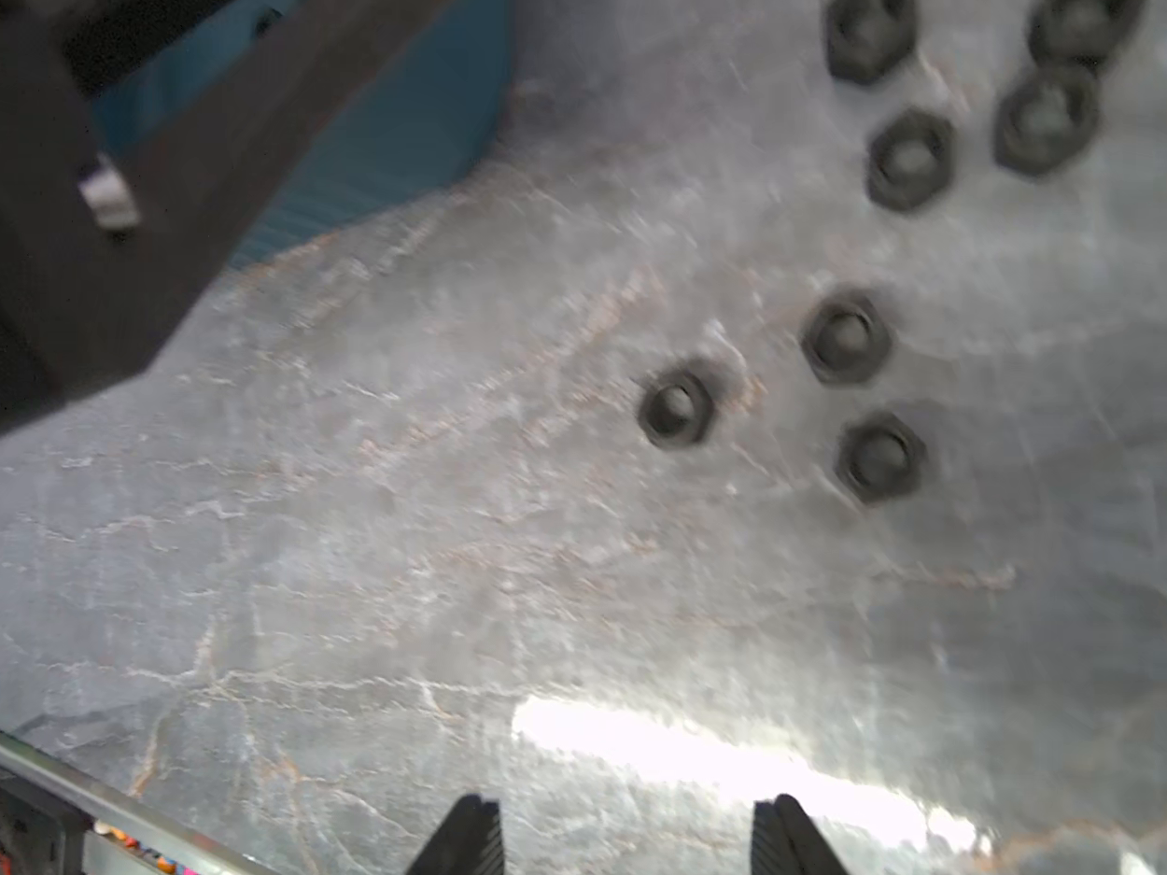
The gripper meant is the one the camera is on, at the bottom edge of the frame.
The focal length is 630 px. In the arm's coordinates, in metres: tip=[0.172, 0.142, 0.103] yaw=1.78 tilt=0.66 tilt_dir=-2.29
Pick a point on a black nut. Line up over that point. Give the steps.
Black nut: at (873, 9)
Spot straight below the gripper: (758, 687)
Error right in the image ≈ 0.033 m
Error up in the image ≈ 0.175 m
Image right, in the arm's axes = (cos(yaw), sin(yaw)) = (cos(1.78), sin(1.78)) = (-0.208, 0.978)
Image up, in the arm's axes = (-sin(yaw), cos(yaw)) = (-0.978, -0.208)
Move = error right * image right + error up * image up = 0.033 * (-0.208, 0.978) + 0.175 * (-0.978, -0.208) = (-0.178, -0.004) m
Target = tip + move = (0.172, 0.142) + (-0.178, -0.004) = (-0.006, 0.138) m
Length of the move = sqrt((-0.178)^2 + (-0.004)^2) = 0.178 m
Lined up before moving (within 0.02 m)? 0.178 >= 0.02, so no
